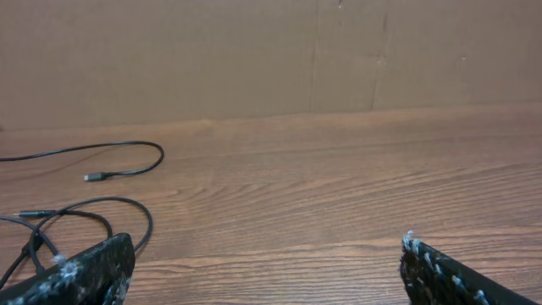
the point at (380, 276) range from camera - 27 cm.
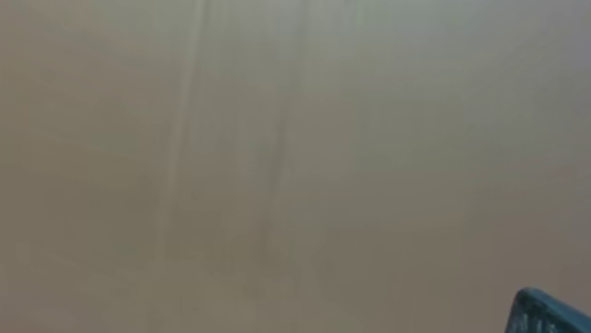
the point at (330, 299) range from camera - 66 cm.
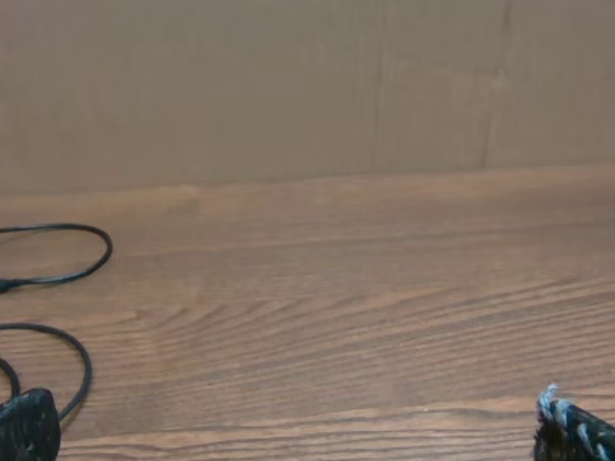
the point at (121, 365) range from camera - 34 cm.
